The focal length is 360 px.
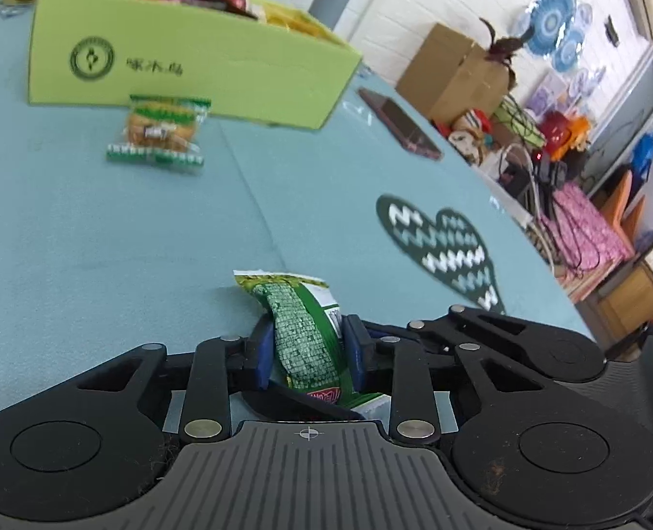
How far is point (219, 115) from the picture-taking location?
0.283m

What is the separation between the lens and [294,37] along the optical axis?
0.250 meters

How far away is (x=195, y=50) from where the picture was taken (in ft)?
0.735

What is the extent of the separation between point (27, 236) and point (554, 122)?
70.50 inches

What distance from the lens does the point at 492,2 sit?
76.1 cm

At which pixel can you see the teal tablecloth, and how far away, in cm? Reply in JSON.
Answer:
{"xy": [113, 250], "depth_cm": 16.4}

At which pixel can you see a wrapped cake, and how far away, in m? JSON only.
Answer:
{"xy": [159, 132], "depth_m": 0.205}

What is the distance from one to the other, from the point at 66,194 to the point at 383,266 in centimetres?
21.7

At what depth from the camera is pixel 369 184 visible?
1.079ft

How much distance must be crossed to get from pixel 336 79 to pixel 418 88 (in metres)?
0.677

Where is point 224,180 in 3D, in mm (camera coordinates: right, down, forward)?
(-70, -58, 238)

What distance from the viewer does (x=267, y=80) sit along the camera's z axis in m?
0.275

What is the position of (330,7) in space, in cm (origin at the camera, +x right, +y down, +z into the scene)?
(1.1, -45.0, 51.8)

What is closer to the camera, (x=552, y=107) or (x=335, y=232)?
(x=335, y=232)

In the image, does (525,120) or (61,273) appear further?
(525,120)

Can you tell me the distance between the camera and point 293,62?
0.269m

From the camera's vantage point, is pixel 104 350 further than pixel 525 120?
No

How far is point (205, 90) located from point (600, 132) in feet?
7.809

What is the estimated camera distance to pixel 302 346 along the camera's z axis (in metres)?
0.141

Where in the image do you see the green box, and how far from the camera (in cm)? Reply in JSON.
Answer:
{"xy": [190, 66], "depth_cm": 23.4}

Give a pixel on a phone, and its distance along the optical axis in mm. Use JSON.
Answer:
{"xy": [397, 122], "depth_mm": 467}

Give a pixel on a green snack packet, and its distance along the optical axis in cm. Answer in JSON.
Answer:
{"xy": [300, 337], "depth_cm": 14.2}
